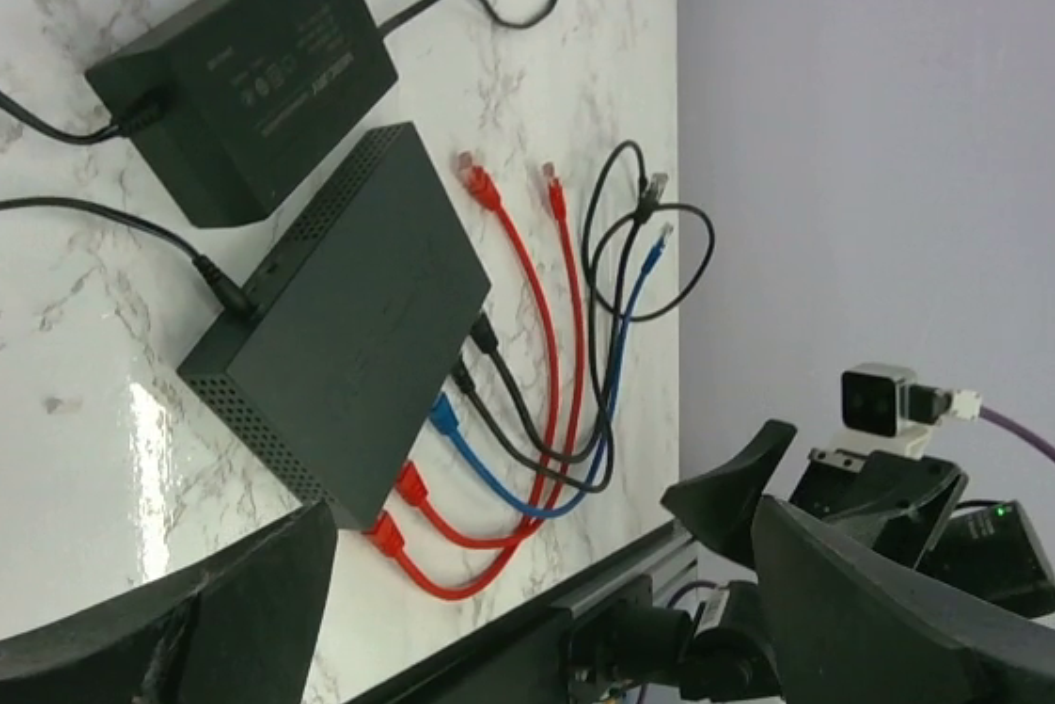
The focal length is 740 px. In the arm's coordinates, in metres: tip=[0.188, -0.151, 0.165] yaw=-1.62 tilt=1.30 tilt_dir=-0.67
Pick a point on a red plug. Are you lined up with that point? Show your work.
Red plug: pixel (474, 179)
Spot straight below the gripper: (63, 486)
Offset right in the picture ~ 0.220 m
Offset up in the picture ~ 0.159 m
Picture right, in the arm's axes = (cos(yaw), sin(yaw)) = (cos(-1.62), sin(-1.62)) = (-0.049, -0.999)
Picture up, in the arm's axes = (-sin(yaw), cos(yaw)) = (0.999, -0.049)
Move = offset right * picture right + offset up * picture up = 0.220 * (-0.049, -0.999) + 0.159 * (0.999, -0.049) = (0.148, -0.228) m
Target = tip + move = (0.188, -0.151) + (0.148, -0.228) = (0.336, -0.379) m
Length of the move = sqrt(0.148**2 + (-0.228)**2) = 0.272 m
Lined up (within 0.02 m)? 0.272 >= 0.02, so no
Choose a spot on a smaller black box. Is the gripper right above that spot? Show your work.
Smaller black box: pixel (371, 290)
Spot straight below the gripper: (63, 486)
Offset right in the picture ~ 0.109 m
Offset up in the picture ~ 0.074 m
Picture right, in the arm's axes = (cos(yaw), sin(yaw)) = (cos(-1.62), sin(-1.62)) = (-0.049, -0.999)
Picture up, in the arm's axes = (-sin(yaw), cos(yaw)) = (0.999, -0.049)
Move = offset right * picture right + offset up * picture up = 0.109 * (-0.049, -0.999) + 0.074 * (0.999, -0.049) = (0.069, -0.113) m
Target = tip + move = (0.188, -0.151) + (0.069, -0.113) = (0.257, -0.264) m
Length of the move = sqrt(0.069**2 + (-0.113)**2) = 0.132 m
Lined up (within 0.02 m)? 0.132 >= 0.02, so no
